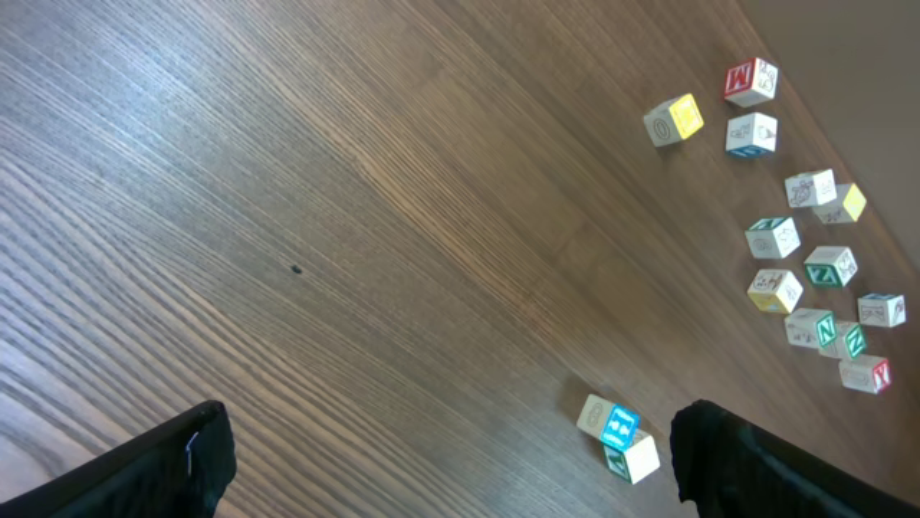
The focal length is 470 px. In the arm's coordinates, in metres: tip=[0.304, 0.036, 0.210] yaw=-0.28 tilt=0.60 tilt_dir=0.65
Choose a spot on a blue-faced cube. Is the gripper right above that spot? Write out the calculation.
Blue-faced cube: at (752, 128)
Where the gripper would land: (326, 315)
Gap right in the image ≈ 0.365 m
Gap up in the image ≈ 0.158 m
Image right, in the arm's axes = (cos(yaw), sin(yaw)) = (cos(-0.28), sin(-0.28)) = (0.961, -0.276)
Image up, in the arm's axes = (-sin(yaw), cos(yaw)) = (0.276, 0.961)
Move = gap right * image right + gap up * image up = 0.365 * (0.961, -0.276) + 0.158 * (0.276, 0.961) = (0.394, 0.051) m
Goal = tip + move = (0.304, 0.036) + (0.394, 0.051) = (0.698, 0.087) m
Length of the move = sqrt(0.394^2 + 0.051^2) = 0.397 m
Lined up (within 0.02 m)? 0.397 >= 0.02, so no
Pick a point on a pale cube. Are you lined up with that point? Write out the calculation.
Pale cube: at (771, 235)
Where the gripper would land: (326, 315)
Gap right in the image ≈ 0.394 m
Gap up in the image ≈ 0.063 m
Image right, in the arm's axes = (cos(yaw), sin(yaw)) = (cos(-0.28), sin(-0.28)) = (0.961, -0.276)
Image up, in the arm's axes = (-sin(yaw), cos(yaw)) = (0.276, 0.961)
Move = gap right * image right + gap up * image up = 0.394 * (0.961, -0.276) + 0.063 * (0.276, 0.961) = (0.396, -0.048) m
Goal = tip + move = (0.304, 0.036) + (0.396, -0.048) = (0.700, -0.012) m
Length of the move = sqrt(0.396^2 + (-0.048)^2) = 0.399 m
Lined up (within 0.02 m)? 0.399 >= 0.02, so no
